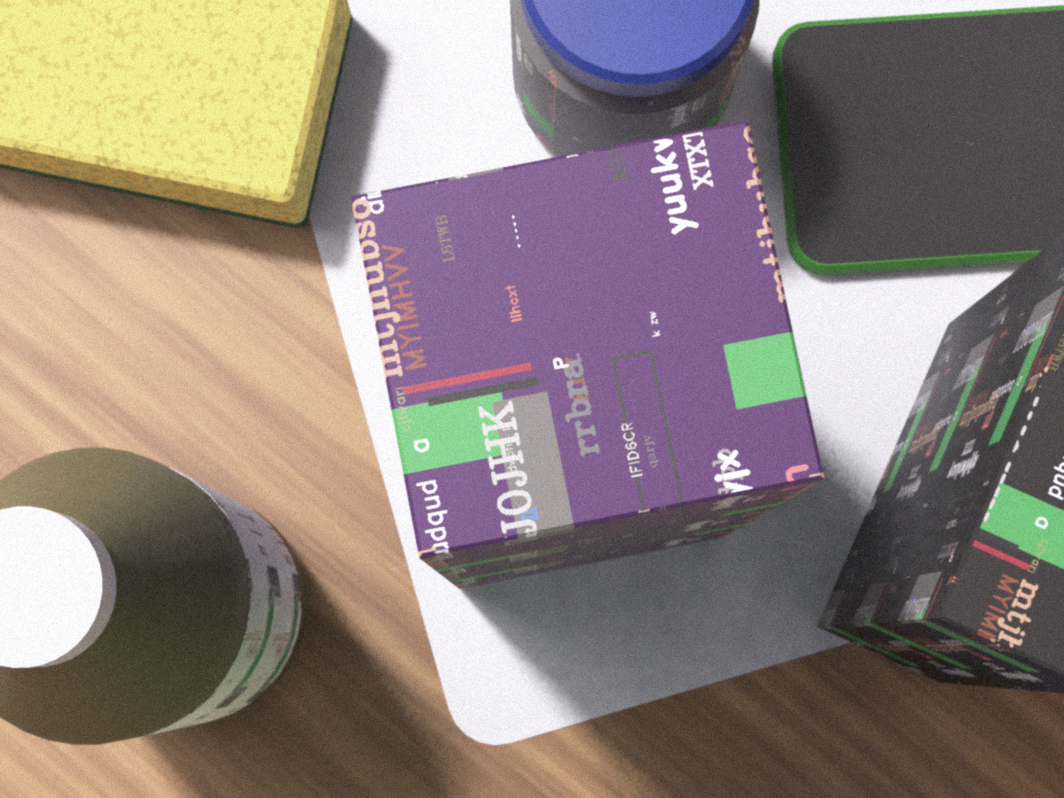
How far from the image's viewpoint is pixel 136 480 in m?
0.430

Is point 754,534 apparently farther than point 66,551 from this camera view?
Yes

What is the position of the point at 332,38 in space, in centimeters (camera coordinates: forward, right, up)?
(56.0, -5.5, 9.9)

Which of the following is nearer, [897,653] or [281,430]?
[897,653]

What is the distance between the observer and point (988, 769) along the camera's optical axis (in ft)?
1.855

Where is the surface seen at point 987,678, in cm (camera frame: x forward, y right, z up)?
(48.5, 10.8, -6.7)

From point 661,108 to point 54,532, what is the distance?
0.663 ft

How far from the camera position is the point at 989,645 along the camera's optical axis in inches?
16.02

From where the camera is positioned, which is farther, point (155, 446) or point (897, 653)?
point (155, 446)

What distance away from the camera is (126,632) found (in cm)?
40.6

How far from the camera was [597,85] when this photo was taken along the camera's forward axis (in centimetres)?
50.0

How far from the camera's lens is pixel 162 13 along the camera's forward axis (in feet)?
1.814

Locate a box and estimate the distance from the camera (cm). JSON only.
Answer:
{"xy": [587, 355], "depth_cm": 37.6}

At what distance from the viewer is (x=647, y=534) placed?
458mm

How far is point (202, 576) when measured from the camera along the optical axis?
427 millimetres

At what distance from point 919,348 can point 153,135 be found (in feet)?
0.728

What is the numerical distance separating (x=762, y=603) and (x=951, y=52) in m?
0.166

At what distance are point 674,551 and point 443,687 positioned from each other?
0.075 m
